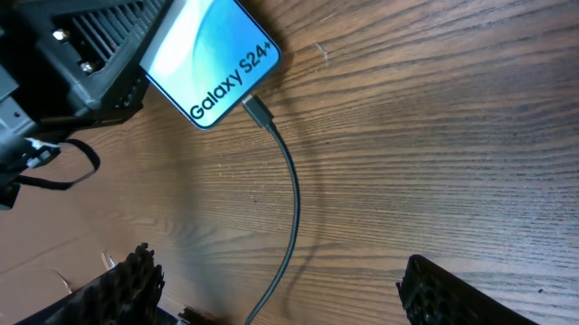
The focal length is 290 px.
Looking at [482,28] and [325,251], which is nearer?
[482,28]

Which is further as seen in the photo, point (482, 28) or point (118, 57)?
point (118, 57)

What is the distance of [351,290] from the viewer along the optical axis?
0.255 m

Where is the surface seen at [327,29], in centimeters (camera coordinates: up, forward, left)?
(8.0, 17.8, -2.4)

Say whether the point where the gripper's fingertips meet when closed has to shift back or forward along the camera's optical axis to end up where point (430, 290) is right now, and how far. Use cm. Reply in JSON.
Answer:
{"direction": "back", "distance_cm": 1.7}

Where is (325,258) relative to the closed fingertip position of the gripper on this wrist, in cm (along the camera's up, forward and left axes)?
(-5.2, 16.5, -3.4)

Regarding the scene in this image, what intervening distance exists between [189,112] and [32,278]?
2.722 ft

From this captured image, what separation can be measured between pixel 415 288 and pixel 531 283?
0.415 ft

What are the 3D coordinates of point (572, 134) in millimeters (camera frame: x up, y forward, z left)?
(12, 128, -125)

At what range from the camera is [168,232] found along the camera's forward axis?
468 mm

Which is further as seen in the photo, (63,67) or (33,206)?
(33,206)

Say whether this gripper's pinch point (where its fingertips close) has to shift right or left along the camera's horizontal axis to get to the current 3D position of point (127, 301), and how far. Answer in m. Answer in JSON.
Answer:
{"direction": "left", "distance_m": 0.039}

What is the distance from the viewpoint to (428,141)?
0.546 feet

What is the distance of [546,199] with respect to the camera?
0.142 meters

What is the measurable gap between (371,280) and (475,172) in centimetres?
12.4

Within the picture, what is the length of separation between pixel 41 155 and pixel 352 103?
0.694 feet

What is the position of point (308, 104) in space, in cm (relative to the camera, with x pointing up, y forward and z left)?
(4.0, 20.8, -1.5)

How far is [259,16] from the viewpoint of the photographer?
0.673 feet

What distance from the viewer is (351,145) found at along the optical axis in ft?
0.653

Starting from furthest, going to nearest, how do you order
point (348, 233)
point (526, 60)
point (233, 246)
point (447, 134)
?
point (233, 246) > point (348, 233) > point (447, 134) > point (526, 60)

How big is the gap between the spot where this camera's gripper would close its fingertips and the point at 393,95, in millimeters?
121

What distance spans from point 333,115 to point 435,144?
66mm

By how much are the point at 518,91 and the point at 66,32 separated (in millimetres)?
238

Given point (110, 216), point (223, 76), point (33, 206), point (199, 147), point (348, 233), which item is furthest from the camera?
point (33, 206)

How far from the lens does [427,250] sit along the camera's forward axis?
7.62 inches

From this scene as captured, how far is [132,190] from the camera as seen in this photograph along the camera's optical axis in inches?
19.64

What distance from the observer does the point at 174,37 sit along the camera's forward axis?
18.0cm
